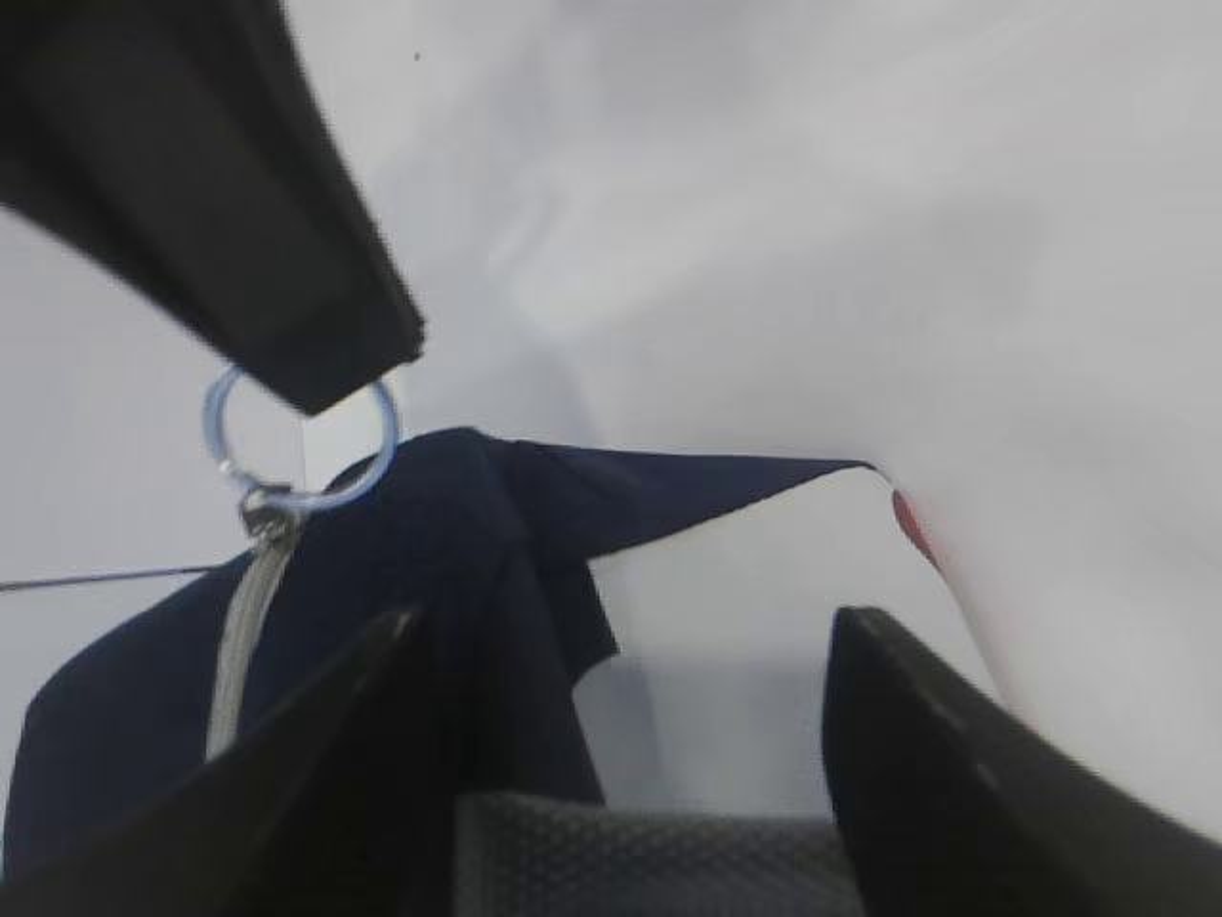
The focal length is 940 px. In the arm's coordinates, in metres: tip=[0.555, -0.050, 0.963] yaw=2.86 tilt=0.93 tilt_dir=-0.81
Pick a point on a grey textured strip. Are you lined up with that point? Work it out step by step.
Grey textured strip: at (650, 862)
Going straight down, the gripper lands at: (1175, 580)
Error right in the image: about 0.009 m, ignoring height (the point only appears left of the landing spot because of the viewpoint)
Error up in the image: about -0.019 m
Image right, in the arm's axes = (cos(yaw), sin(yaw)) = (cos(2.86), sin(2.86)) = (-0.961, 0.278)
Image up, in the arm's axes = (-sin(yaw), cos(yaw)) = (-0.278, -0.961)
Move = error right * image right + error up * image up = 0.009 * (-0.961, 0.278) + (-0.019) * (-0.278, -0.961) = (-0.003, 0.021) m
New position = tip + move = (0.555, -0.050) + (-0.003, 0.021) = (0.552, -0.029) m
Distance to move = sqrt((-0.003)^2 + 0.021^2) = 0.021 m
Lined up (within 0.02 m)? 0.021 >= 0.02, so no
